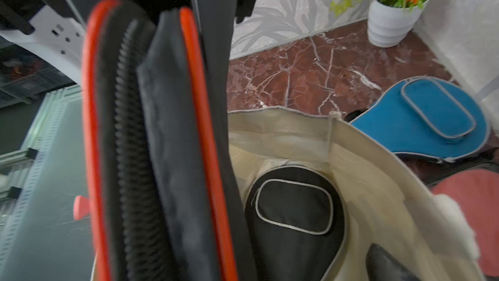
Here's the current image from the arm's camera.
- Is the black paddle cover at (295, 207) further left than the gripper is?
- No.
- how far ahead of the gripper tips is the black paddle cover at (295, 207) along its axis
Answer in cm. Round it. Answer in a sentence.
- The gripper's remaining advance to be level with the black paddle cover at (295, 207) is 22cm.
